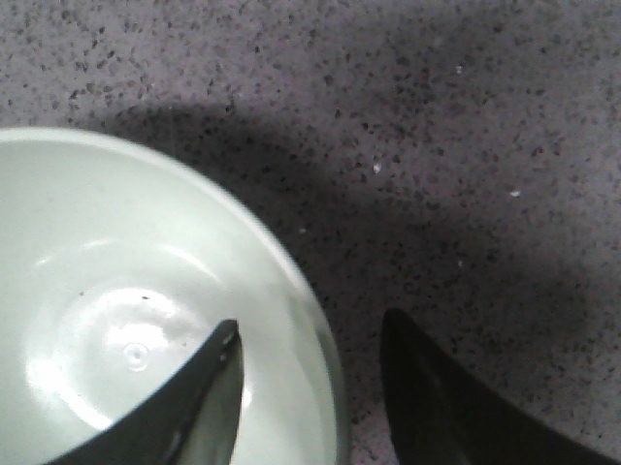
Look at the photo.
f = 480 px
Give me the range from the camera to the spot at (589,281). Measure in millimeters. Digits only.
154
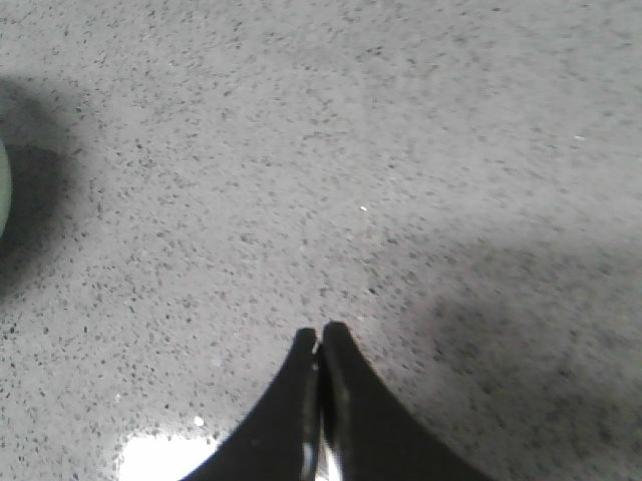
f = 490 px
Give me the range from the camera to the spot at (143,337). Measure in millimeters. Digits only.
226
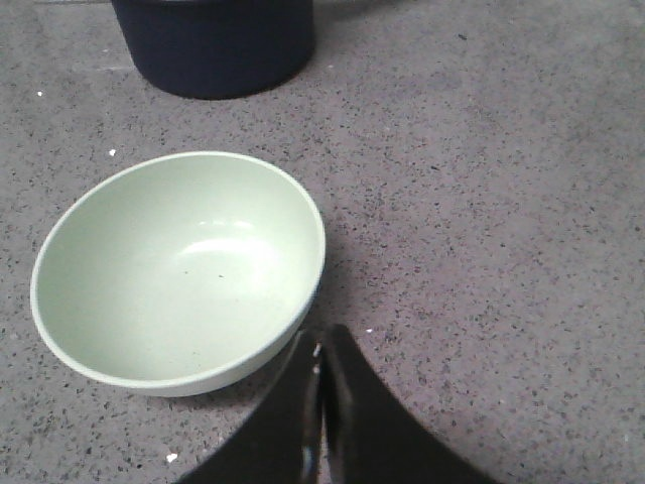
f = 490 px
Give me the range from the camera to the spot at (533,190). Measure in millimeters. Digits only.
322
